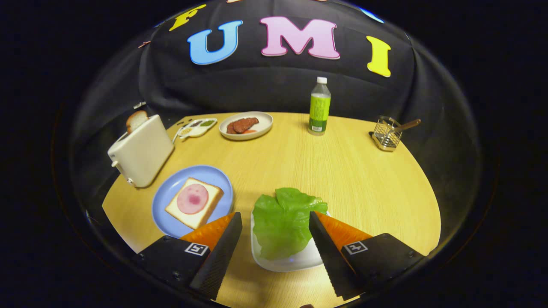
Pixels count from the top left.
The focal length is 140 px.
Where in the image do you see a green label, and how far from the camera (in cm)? (319, 107), 37.3 centimetres
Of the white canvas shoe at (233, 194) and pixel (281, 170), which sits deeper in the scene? Not found
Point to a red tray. Red tray not visible
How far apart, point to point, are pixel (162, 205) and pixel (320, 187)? 35.0 centimetres
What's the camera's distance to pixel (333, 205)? 24.3 centimetres
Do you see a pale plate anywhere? Yes
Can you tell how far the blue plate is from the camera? 24.7 centimetres
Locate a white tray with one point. (287, 262)
